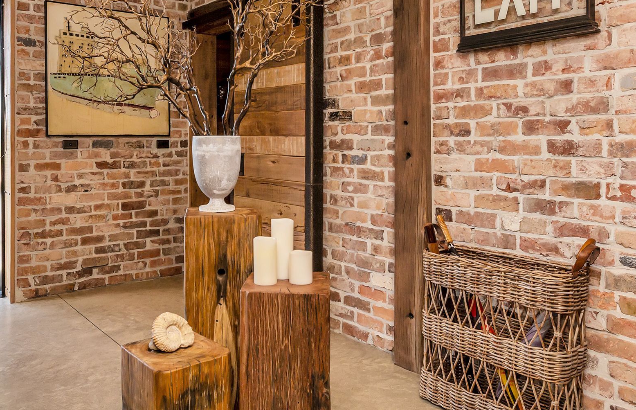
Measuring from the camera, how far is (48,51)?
347cm

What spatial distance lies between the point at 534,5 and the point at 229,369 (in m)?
1.68

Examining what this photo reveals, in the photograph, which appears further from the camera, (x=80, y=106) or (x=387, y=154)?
(x=80, y=106)

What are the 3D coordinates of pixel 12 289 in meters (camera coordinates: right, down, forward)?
(-2.02, 0.55, 3.52)

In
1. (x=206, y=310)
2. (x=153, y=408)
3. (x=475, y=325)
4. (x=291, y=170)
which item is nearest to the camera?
(x=153, y=408)

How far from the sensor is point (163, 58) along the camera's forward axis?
1.74 meters

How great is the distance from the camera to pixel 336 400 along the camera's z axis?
235cm

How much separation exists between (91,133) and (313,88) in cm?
174

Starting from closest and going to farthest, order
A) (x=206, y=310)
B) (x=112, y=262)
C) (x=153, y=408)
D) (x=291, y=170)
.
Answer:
(x=153, y=408)
(x=206, y=310)
(x=291, y=170)
(x=112, y=262)

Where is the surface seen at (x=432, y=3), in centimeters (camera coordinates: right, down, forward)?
(50, -90, 245)

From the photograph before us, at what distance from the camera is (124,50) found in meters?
3.70

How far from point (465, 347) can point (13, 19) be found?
3249mm

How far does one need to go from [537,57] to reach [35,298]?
3300 millimetres

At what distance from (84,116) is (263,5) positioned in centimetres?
148

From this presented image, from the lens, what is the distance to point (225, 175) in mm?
1758

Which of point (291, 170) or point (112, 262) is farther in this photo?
point (112, 262)

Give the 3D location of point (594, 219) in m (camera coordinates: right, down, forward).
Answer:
(0.95, 0.04, 2.03)

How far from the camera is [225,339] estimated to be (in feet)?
5.80

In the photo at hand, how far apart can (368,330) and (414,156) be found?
95 cm

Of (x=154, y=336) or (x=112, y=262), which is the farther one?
(x=112, y=262)

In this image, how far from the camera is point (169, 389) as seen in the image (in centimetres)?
148

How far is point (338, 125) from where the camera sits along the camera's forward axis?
2.96 m

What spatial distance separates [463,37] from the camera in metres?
2.31
